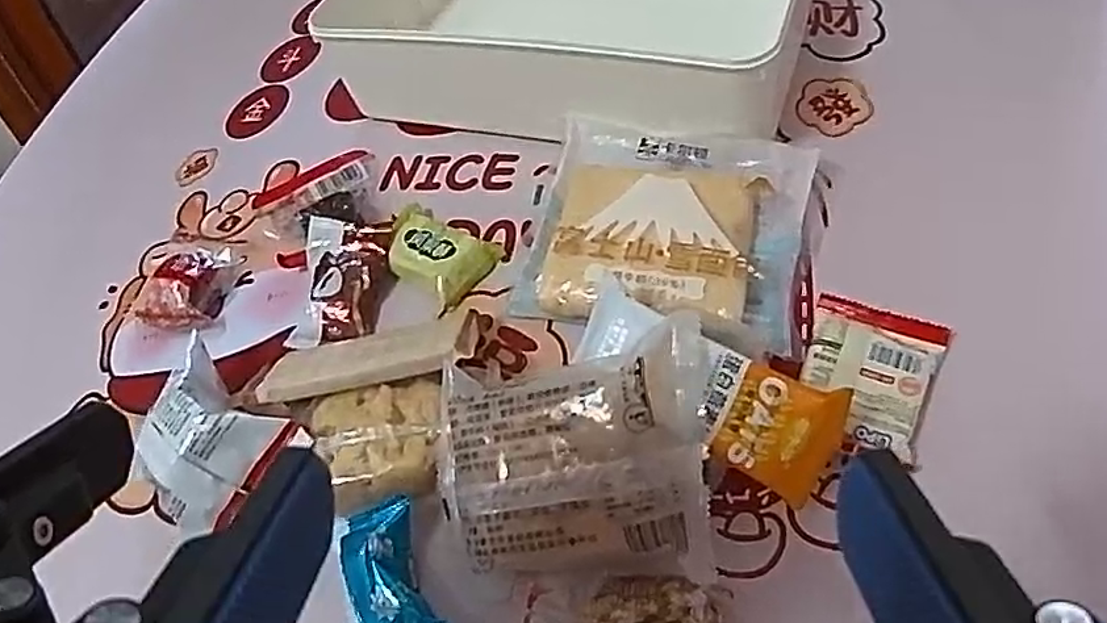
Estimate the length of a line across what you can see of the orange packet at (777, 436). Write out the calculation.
True size ≈ 4.3 cm
Opposite edges: (755, 479), (806, 384)
Apparent size = √((806 - 755)² + (479 - 384)²) = 108 px
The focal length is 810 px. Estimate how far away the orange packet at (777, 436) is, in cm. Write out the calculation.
Distance = focal length · true size / apparent size = 810 · 4.3 / 108 = 32.2 cm
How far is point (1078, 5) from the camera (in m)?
0.52
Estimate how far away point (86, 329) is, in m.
0.48
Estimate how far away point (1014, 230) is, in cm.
40.4
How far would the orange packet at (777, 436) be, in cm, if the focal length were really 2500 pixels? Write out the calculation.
Distance = focal length · true size / apparent size = 2500 · 4.3 / 108 = 99.5 cm
